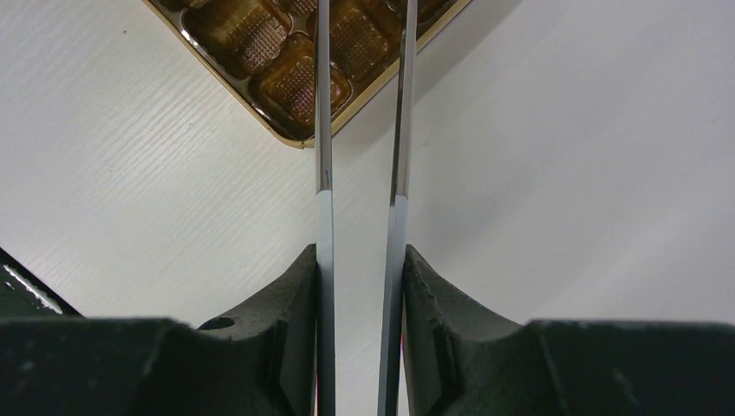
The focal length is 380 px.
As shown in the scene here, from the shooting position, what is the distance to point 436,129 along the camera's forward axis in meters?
0.25

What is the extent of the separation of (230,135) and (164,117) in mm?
43

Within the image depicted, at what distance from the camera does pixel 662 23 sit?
0.809 ft

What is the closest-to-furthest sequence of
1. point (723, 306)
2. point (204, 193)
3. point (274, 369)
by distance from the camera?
point (274, 369) < point (204, 193) < point (723, 306)

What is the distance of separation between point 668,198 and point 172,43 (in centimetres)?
35.3

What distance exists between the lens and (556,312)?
0.904 feet

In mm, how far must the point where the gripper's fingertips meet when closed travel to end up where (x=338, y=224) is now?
108

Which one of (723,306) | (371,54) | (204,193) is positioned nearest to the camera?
(371,54)

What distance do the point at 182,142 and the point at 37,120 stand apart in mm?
90

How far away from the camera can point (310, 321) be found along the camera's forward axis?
110mm

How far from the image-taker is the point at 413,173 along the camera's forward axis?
9.97 inches

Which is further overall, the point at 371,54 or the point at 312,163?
the point at 312,163

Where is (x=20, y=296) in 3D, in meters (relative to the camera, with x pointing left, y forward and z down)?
(0.233, 0.251, 0.059)

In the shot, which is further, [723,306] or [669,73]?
[723,306]

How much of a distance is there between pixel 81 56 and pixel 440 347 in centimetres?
27.7

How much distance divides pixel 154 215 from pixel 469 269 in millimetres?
219

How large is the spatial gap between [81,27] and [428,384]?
0.28 meters

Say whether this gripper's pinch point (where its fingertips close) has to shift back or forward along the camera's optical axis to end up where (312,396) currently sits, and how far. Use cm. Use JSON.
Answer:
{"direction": "back", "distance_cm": 3.4}

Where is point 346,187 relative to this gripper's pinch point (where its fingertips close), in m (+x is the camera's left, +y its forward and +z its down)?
(0.011, 0.103, -0.031)

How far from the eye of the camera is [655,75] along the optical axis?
25.2 centimetres

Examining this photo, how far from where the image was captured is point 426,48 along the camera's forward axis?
241 mm

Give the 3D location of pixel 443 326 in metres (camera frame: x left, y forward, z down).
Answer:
(-0.015, 0.072, 0.022)

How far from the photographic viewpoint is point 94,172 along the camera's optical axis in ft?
0.80

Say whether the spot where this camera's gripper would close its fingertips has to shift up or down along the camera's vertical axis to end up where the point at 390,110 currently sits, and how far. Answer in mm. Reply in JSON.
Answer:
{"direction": "up", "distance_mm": 82}

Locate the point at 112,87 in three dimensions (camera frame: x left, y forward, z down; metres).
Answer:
(0.160, 0.235, -0.077)

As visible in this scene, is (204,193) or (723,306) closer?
(204,193)

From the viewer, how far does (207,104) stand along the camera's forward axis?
240 millimetres
